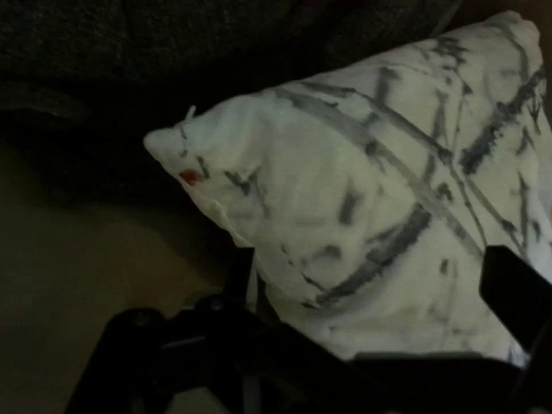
camera-to-pillow at [370, 201] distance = 275 millimetres.
which nearer the surface at [476, 184] vs the surface at [508, 62] = The surface at [476, 184].
camera range to the surface at [26, 17] = 267 millimetres.
